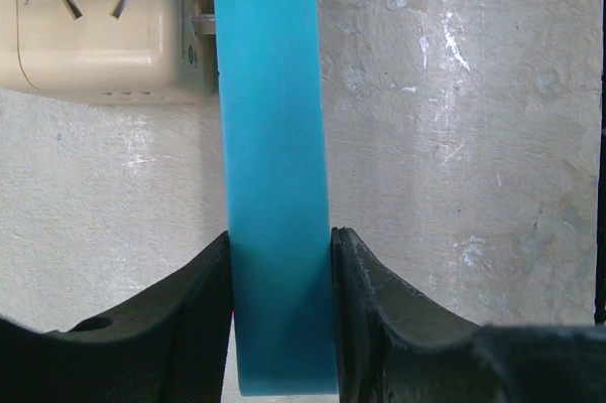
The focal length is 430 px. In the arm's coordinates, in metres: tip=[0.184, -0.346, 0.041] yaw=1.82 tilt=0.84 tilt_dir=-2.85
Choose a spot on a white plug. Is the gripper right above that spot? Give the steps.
White plug: pixel (95, 42)
Going straight down, the gripper lands at: (291, 236)
Error right in the image ~ -0.052 m
Error up in the image ~ 0.058 m
Image right, in the arm's axes = (cos(yaw), sin(yaw)) = (cos(1.82), sin(1.82)) = (-0.247, 0.969)
Image up, in the arm's axes = (-sin(yaw), cos(yaw)) = (-0.969, -0.247)
Move = error right * image right + error up * image up = -0.052 * (-0.247, 0.969) + 0.058 * (-0.969, -0.247) = (-0.043, -0.065) m
New position = tip + move = (0.184, -0.346) + (-0.043, -0.065) = (0.141, -0.411) m
Length of the move = sqrt((-0.043)**2 + (-0.065)**2) = 0.078 m
Lined up (within 0.02 m)? 0.078 >= 0.02, so no
